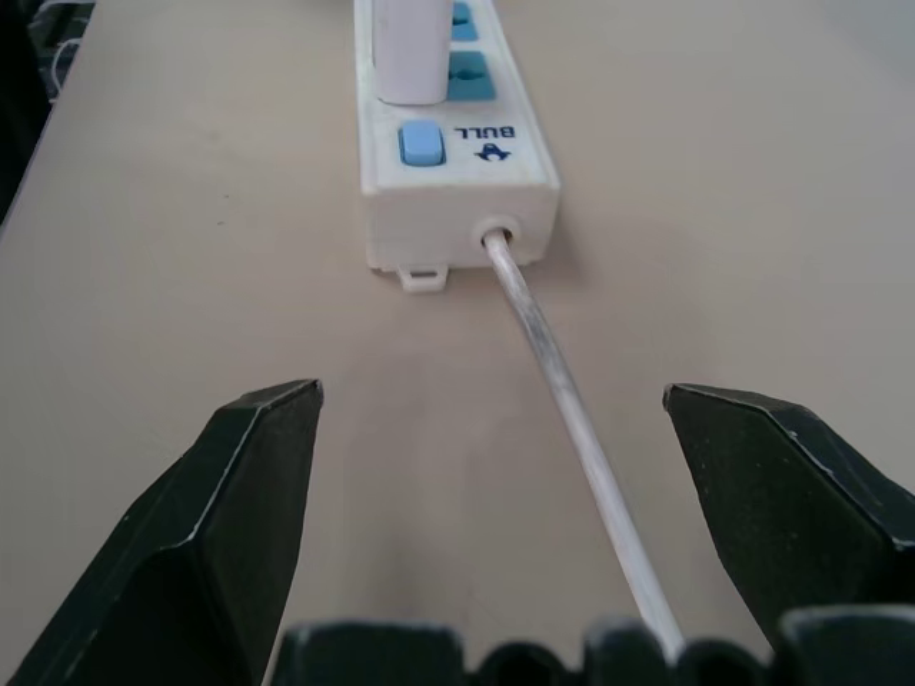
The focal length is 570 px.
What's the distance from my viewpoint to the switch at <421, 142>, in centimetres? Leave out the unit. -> 17
